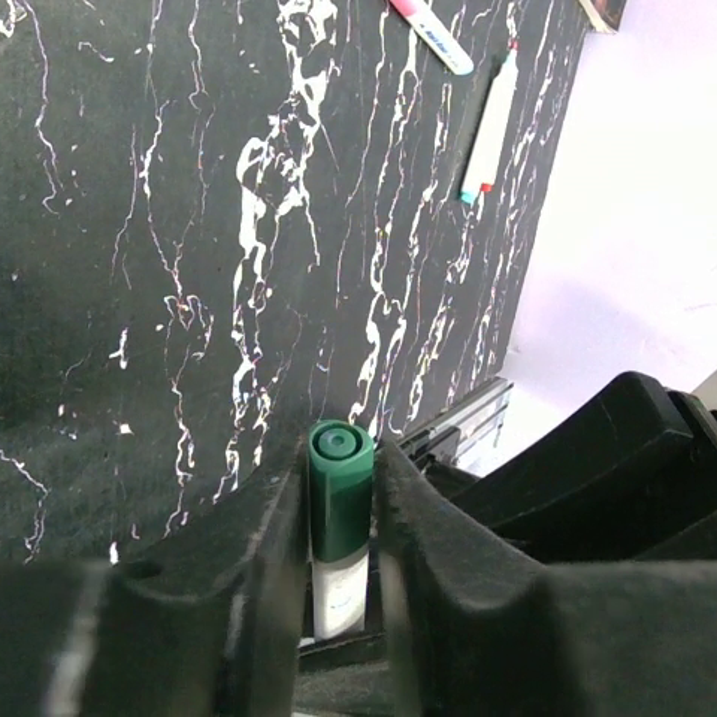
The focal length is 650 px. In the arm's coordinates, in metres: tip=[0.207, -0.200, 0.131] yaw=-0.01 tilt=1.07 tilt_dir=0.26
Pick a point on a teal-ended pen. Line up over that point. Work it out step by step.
Teal-ended pen: pixel (339, 444)
Spot straight below the gripper: (7, 312)
Gap right in the image ≈ -0.018 m (measured in the arm's xy plane; from this camera angle, the point appears right of the landing spot)
Gap up in the image ≈ 0.021 m (measured in the arm's xy plane; from this camera angle, the point appears below the landing spot)
Image right, in the arm's axes = (cos(yaw), sin(yaw)) = (cos(-0.01), sin(-0.01)) = (1.000, -0.010)
Image up, in the arm's axes = (-sin(yaw), cos(yaw)) = (0.010, 1.000)
Move = gap right × image right + gap up × image up = -0.018 × (1.000, -0.010) + 0.021 × (0.010, 1.000) = (-0.018, 0.021) m
Target = tip + move = (0.207, -0.200) + (-0.018, 0.021) = (0.189, -0.179) m
Length of the move = √((-0.018)² + 0.021²) = 0.028 m
Already lined up (within 0.02 m)? 0.028 ≥ 0.02, so no
